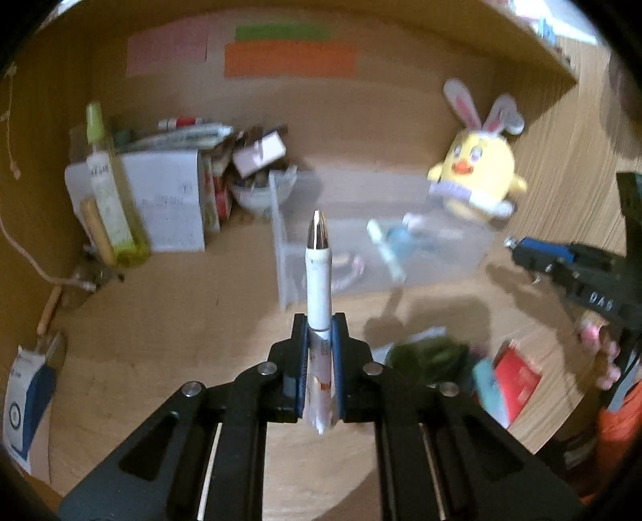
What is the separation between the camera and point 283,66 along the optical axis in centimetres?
29.4

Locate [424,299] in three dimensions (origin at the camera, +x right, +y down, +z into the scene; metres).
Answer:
(0.118, 0.045, 0.262)

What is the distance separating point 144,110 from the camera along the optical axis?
273mm

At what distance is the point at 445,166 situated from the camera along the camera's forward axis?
1.331 ft

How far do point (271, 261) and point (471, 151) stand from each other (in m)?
0.373

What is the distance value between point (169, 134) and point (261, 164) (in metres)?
0.143

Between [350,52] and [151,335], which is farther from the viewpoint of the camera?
[350,52]

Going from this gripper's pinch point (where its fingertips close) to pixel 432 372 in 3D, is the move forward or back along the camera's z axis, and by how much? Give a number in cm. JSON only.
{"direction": "forward", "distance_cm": 3.1}

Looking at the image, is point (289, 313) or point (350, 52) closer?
point (289, 313)

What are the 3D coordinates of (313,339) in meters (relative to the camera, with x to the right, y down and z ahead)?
(-0.003, 0.036, 0.107)

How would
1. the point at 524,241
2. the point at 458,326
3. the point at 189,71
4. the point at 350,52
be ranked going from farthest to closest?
the point at 350,52, the point at 189,71, the point at 458,326, the point at 524,241

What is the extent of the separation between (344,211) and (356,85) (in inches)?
8.77

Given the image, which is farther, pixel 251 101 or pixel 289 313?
pixel 251 101

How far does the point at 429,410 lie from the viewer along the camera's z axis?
0.061 metres

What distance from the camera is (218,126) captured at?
28.4 cm

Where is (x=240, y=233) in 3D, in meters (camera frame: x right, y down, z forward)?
(-0.113, -0.037, 0.332)

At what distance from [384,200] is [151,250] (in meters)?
0.355

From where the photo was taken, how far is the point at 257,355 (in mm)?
199

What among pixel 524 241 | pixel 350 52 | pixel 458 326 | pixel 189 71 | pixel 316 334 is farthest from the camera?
pixel 350 52

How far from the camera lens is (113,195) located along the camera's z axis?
20.2 centimetres

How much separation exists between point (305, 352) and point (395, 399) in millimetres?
40

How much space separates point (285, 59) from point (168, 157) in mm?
239

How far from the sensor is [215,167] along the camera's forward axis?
0.934 ft

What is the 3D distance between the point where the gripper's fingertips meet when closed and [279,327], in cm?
10.5

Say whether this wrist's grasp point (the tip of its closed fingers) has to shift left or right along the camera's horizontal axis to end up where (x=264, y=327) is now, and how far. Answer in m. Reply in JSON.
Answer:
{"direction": "left", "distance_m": 0.053}

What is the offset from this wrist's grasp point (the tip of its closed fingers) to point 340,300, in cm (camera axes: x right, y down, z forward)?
(2.0, 0.8, 12.3)

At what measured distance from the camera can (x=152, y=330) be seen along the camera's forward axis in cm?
20.0
